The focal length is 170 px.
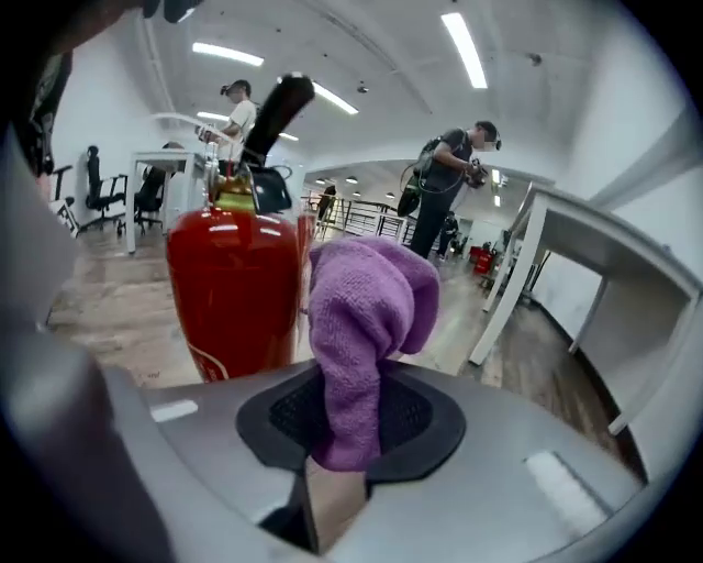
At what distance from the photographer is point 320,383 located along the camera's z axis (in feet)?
0.270

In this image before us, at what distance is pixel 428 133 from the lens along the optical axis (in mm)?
2825

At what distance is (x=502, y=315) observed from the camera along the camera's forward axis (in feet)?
1.614
